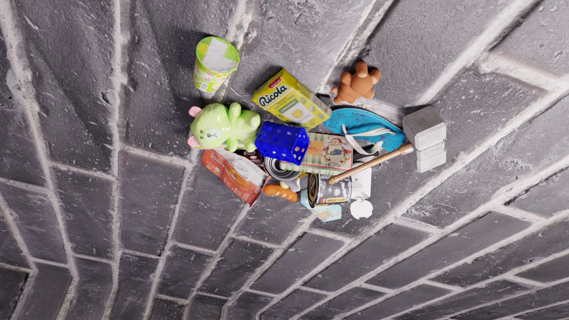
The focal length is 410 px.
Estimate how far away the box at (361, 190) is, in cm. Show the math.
Edges: (363, 170), (365, 218)
Real size ≈ 15.1 cm
Apparent size = sqrt((365 - 363)^2 + (218 - 170)^2) = 48 px
Depth = focal length * real size / apparent size = 410 * 15.1 / 48 = 129.0 cm
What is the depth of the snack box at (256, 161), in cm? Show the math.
Edges: (243, 153), (266, 170)
Real size ≈ 9.2 cm
Apparent size = sqrt((266 - 243)^2 + (170 - 153)^2) = 29 px
Depth = focal length * real size / apparent size = 410 * 9.2 / 29 = 130.1 cm
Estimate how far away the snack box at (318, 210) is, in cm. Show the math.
Edges: (299, 198), (341, 217)
Real size ≈ 16.5 cm
Apparent size = sqrt((341 - 299)^2 + (217 - 198)^2) = 46 px
Depth = focal length * real size / apparent size = 410 * 16.5 / 46 = 147.1 cm
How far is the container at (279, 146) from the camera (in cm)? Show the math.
Edges: (257, 135), (307, 148)
Real size ≈ 14.1 cm
Apparent size = sqrt((307 - 257)^2 + (148 - 135)^2) = 52 px
Depth = focal length * real size / apparent size = 410 * 14.1 / 52 = 111.2 cm
